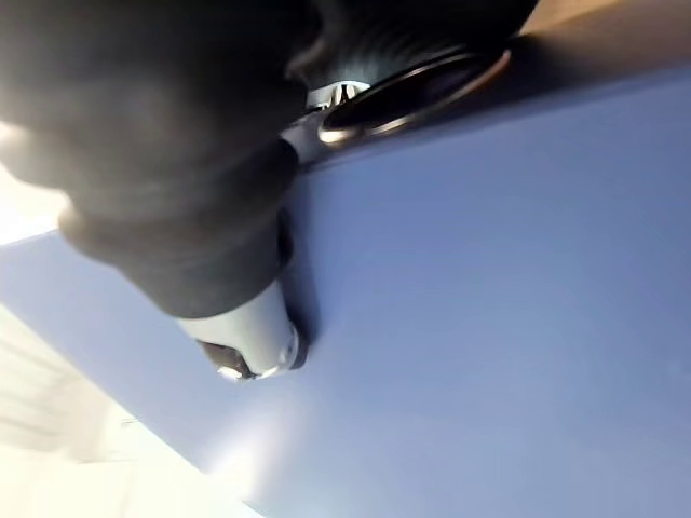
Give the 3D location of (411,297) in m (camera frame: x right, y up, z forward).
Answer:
(0.018, -0.006, 0.075)

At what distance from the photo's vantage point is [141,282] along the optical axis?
6.4 cm

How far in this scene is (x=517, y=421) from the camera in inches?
3.46

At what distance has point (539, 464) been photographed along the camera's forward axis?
0.096 metres

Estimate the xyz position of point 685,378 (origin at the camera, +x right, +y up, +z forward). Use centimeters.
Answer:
(7.2, -2.2, 6.5)

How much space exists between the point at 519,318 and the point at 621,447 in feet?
0.167

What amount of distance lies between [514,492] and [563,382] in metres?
0.058

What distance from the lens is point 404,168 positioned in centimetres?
6.0

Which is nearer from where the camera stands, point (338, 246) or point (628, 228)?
point (628, 228)

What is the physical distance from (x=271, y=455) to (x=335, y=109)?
0.483 feet

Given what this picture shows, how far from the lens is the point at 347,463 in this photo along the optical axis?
0.436 feet

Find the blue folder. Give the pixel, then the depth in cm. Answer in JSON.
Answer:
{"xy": [486, 325], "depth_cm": 7.3}

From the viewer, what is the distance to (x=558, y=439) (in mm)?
88

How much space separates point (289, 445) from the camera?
139 millimetres

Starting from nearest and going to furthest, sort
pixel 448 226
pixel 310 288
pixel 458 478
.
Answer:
pixel 448 226, pixel 310 288, pixel 458 478

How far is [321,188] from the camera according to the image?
0.223 ft

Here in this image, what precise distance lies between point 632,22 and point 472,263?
0.065m

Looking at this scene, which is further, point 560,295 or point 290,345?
point 290,345
